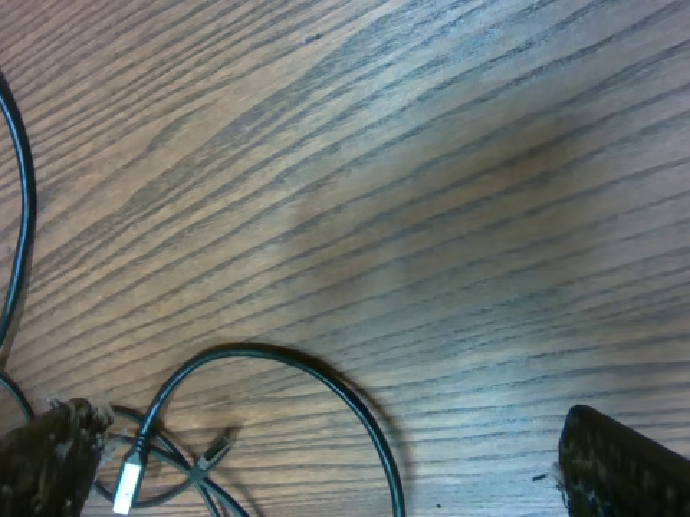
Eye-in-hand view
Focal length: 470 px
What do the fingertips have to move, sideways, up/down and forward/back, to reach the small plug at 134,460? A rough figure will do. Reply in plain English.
96 mm left, 108 mm down and 87 mm forward from the fingertips.
